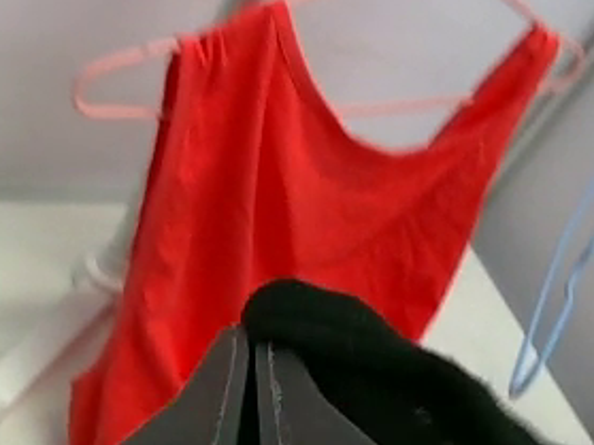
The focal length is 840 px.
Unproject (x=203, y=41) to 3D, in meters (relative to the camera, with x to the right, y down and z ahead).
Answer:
(-0.050, -0.095, 0.441)

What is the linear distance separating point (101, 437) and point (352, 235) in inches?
8.90

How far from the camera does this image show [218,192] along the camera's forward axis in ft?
1.649

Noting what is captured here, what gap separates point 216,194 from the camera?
50.4 cm

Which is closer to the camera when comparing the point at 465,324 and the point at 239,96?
the point at 239,96

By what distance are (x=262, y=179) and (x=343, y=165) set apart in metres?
0.064

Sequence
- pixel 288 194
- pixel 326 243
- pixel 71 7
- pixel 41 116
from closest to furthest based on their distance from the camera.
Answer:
pixel 288 194
pixel 326 243
pixel 71 7
pixel 41 116

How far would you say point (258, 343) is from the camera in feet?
0.450

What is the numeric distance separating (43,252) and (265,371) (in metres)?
0.635

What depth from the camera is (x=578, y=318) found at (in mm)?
954

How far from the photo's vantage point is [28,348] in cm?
62.5

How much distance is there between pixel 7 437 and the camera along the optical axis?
58.8 cm

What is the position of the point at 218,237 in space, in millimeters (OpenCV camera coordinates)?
(-49, 9, 519)

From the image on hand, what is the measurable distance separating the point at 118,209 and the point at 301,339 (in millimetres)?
680

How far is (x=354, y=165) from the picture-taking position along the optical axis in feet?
1.850

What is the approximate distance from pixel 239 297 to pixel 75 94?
0.909ft

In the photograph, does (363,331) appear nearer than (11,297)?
Yes

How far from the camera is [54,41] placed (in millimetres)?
672

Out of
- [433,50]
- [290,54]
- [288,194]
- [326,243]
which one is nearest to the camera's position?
[290,54]

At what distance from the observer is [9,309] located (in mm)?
662

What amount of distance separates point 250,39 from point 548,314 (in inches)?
25.95

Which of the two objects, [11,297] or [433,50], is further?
[433,50]

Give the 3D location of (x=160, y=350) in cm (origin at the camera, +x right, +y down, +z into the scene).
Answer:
(-8.7, 8.2, 52.8)
